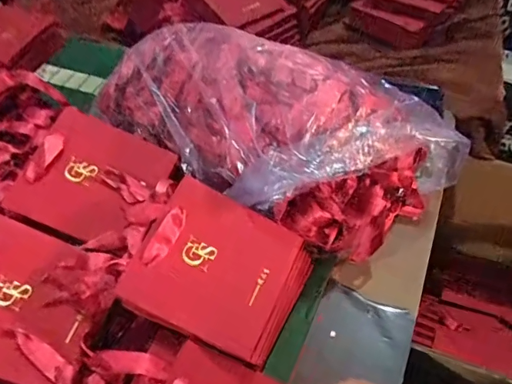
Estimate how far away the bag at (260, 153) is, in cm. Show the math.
Edge pixels: (134, 44), (421, 210)
Actual size ≈ 41.9 cm
Size in the image = √((421 − 134)² + (210 − 44)²) = 332 px
Focal length ≈ 440 px
Distance = focal length × actual size / size in the image = 440 × 41.9 / 332 = 55.5 cm
